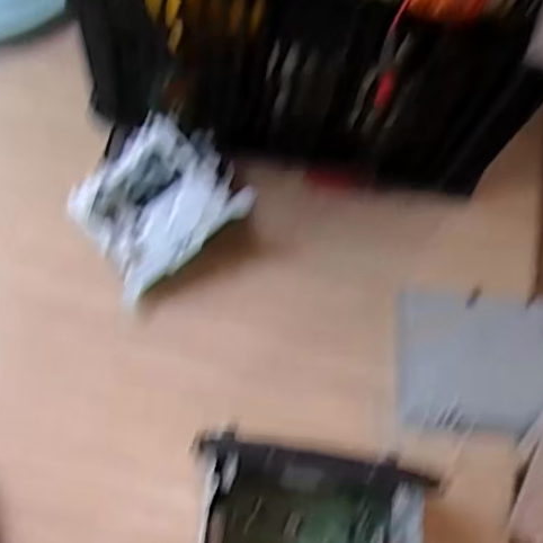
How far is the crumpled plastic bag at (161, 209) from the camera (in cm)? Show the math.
Edge pixels: (97, 248), (216, 151)
True size ≈ 17.6 cm
Apparent size = √((216 - 97)² + (248 - 151)²) = 154 px
Focal length ≈ 660 px
Distance from the camera = focal length · true size / apparent size = 660 · 17.6 / 154 = 75.4 cm
